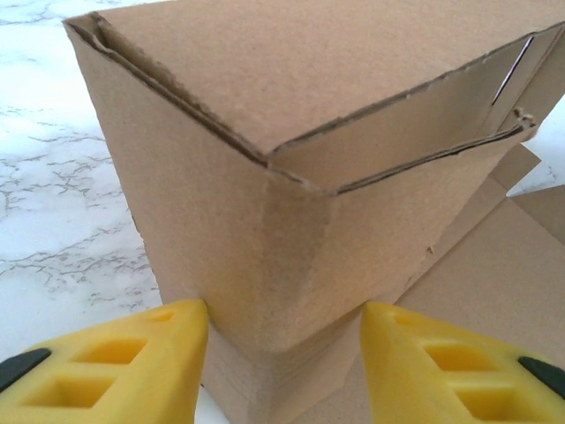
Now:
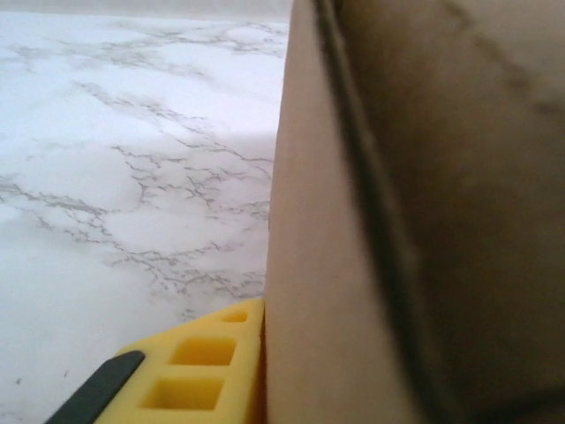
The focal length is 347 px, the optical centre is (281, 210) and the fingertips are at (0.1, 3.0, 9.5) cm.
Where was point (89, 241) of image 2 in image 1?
out of view
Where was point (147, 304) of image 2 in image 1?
[49, 301]
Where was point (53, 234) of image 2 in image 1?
out of view
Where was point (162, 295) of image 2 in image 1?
[62, 289]
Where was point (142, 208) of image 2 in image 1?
[11, 214]
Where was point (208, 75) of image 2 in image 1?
[41, 60]
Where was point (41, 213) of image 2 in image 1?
out of view
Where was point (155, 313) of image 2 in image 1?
[59, 306]
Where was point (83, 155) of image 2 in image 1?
out of view
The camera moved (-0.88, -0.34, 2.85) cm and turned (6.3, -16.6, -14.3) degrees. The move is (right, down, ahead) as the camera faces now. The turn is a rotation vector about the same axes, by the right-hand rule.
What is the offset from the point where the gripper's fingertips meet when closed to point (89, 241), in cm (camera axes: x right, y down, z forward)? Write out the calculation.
Match in image 1: out of view, so can't triangulate
Depth by eye ~ 18.6 cm
Right of the camera = (x - centre x) * depth / focal length = (89 - 281) * 18.6 / 347 = -10.3 cm
Down from the camera = (y - centre y) * depth / focal length = (241 - 210) * 18.6 / 347 = 1.7 cm
From the fingertips = (right, down, depth) - fingertips = (-10.3, 1.7, 18.6) - (0.1, 3.0, 9.5) = (-10.4, -1.3, 9.1) cm
Would the fingertips close on that exact spot? no
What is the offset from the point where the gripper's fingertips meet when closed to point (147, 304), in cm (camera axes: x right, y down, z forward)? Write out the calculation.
Match in image 1: (49, 301)
Lens distortion: small
Without the rotation = (49, 301) rotated by (-6.3, 16.6, 14.3) degrees = (152, 285)
Shift in y = 285 - 304 = -19 px
Pixels from centre = 285 - 210 = 75 px
Depth = (focal length * move down - pixels from centre * move ahead) / shift = (347 * (-0.34) - 75 * 2.85) / (-19) = (-117.98 - 213.75) / (-19) = -331.73 / (-19) = 17.5 cm
Right of the camera = (x - centre x) * depth / focal length = (147 - 281) * 17.5 / 347 = -6.8 cm
Down from the camera = (y - centre y) * depth / focal length = (304 - 210) * 17.5 / 347 = 4.7 cm
From the fingertips = (right, down, depth) - fingertips = (-6.8, 4.7, 17.5) - (0.1, 3.0, 9.5) = (-6.9, 1.7, 8.0) cm
Would the fingertips close on that exact spot? no
